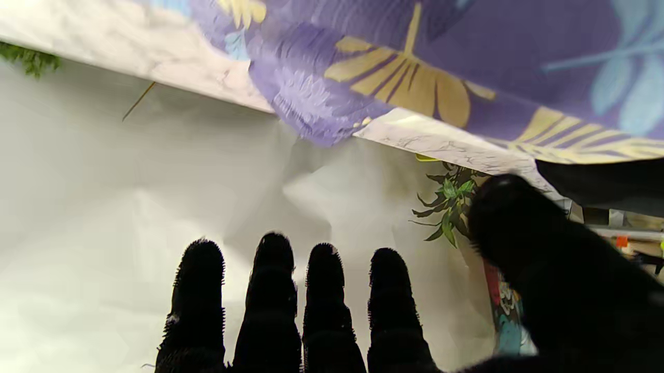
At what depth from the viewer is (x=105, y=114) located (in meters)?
0.519

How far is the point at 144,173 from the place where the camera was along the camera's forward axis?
539mm

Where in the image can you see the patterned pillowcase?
[467, 46]

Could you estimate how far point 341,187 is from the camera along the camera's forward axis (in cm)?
86.1

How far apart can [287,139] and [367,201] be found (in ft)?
1.063

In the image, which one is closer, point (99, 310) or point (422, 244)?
point (99, 310)

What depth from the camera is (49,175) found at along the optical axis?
18.41 inches

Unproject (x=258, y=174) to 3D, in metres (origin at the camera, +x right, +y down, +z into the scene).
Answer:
(-0.164, -0.039, 0.697)

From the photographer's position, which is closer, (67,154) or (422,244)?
(67,154)

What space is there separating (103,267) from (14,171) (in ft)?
0.679

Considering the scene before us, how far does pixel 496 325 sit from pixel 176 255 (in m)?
0.978

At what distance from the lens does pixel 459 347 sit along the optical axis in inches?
33.28

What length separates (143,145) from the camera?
1.784ft

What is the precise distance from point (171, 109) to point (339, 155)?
450 millimetres

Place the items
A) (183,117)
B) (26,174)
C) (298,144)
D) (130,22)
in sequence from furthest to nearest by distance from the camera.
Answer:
1. (298,144)
2. (183,117)
3. (26,174)
4. (130,22)

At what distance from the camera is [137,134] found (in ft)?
1.772

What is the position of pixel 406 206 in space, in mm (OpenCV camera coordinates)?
(273, 56, 949)

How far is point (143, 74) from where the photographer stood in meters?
0.451
